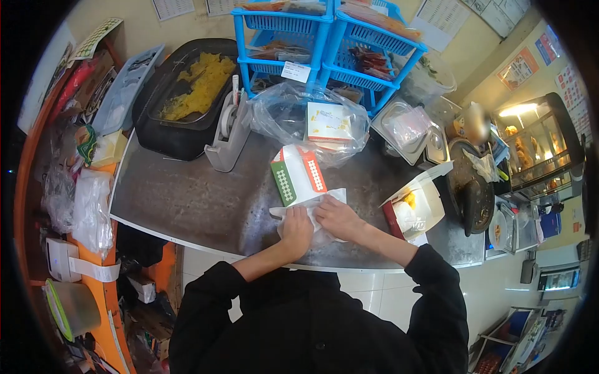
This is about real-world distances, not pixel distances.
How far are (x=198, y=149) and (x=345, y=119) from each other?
415 mm

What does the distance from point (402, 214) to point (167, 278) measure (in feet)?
4.678

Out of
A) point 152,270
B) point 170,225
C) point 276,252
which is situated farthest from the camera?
point 152,270

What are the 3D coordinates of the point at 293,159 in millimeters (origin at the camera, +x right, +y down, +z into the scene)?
(-27, -69, 440)

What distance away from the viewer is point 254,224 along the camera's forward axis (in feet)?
1.509

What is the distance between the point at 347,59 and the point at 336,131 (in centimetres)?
24.6

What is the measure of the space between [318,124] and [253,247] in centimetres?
34.0

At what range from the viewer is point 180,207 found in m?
0.448

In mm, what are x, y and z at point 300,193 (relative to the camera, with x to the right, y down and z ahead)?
(-9, 10, 437)

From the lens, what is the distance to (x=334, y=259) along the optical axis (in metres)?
0.473

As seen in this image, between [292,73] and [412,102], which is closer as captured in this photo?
[292,73]

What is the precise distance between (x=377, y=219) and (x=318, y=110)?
339 millimetres

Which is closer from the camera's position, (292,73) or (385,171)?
(292,73)

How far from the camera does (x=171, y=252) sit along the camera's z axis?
40.10 inches

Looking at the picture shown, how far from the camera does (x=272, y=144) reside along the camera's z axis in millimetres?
522

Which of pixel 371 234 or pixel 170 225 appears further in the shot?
pixel 170 225

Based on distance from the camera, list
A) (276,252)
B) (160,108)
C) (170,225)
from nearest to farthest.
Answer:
(276,252) → (170,225) → (160,108)

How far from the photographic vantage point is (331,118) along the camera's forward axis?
0.450 metres

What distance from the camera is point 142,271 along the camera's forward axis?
100.3 centimetres

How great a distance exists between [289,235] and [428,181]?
1.478ft

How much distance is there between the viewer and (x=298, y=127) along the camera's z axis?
531 millimetres

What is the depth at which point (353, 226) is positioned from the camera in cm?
37.1

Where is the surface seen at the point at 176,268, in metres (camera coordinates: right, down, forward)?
(-0.872, 0.538, 1.002)
